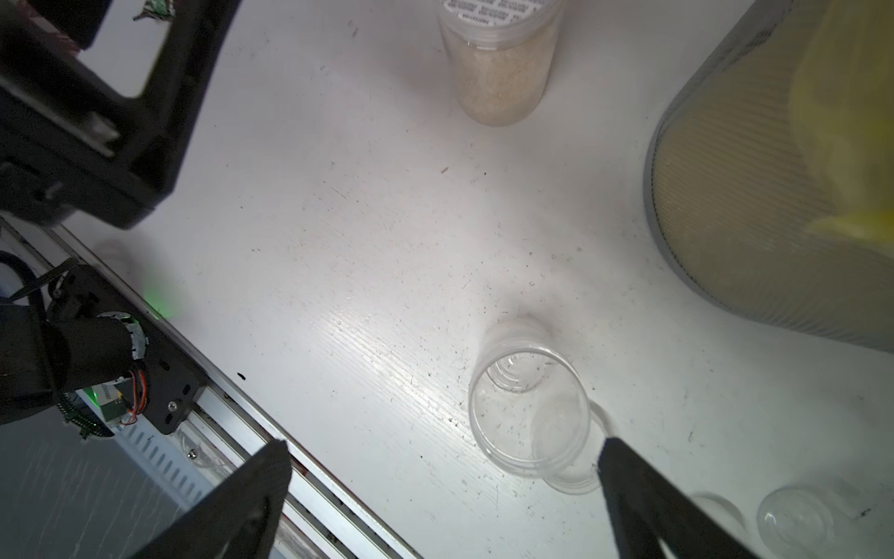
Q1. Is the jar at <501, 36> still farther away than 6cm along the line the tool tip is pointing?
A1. Yes.

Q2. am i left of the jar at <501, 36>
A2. Yes.

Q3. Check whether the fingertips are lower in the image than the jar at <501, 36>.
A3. Yes.

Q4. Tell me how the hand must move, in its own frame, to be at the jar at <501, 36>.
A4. Right by 3.0cm, up by 12.1cm, forward by 15.0cm.

